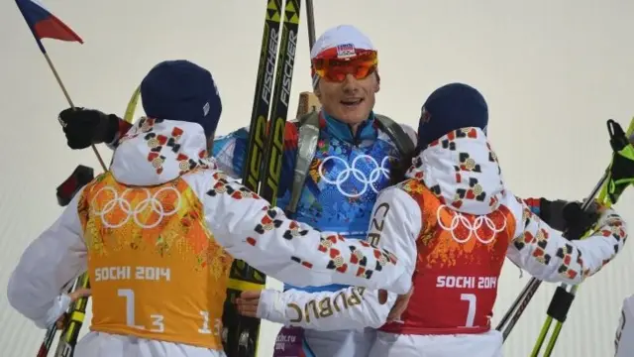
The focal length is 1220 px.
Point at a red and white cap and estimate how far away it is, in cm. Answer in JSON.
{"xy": [342, 42], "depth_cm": 366.7}
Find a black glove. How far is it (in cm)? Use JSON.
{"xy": [87, 127], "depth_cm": 365.1}
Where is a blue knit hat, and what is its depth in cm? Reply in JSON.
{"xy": [181, 94], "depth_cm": 311.4}
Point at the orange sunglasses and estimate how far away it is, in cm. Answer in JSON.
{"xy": [345, 64], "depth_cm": 369.0}
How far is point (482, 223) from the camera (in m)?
3.345
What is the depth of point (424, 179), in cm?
333.6
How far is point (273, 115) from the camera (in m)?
3.689
